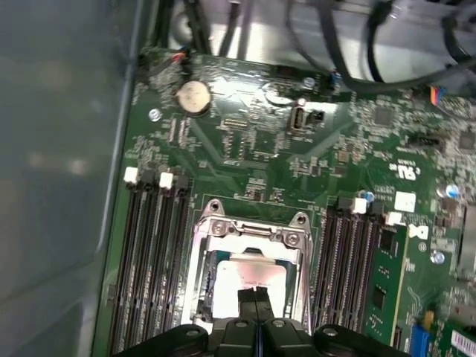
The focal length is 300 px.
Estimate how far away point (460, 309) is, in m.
0.164
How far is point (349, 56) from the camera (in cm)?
20.5
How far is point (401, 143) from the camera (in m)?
0.192
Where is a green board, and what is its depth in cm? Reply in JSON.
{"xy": [242, 155], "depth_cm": 18.9}
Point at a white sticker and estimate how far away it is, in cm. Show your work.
Location: (405, 200)
Endpoints: (395, 200), (415, 203)
Size in pixels = √((415 - 395)² + (203 - 200)²) = 20 px
True size ≈ 1.4 cm
Distance from the camera = focal length · true size / size in pixels = 300 · 1.4 / 20 = 21.0 cm
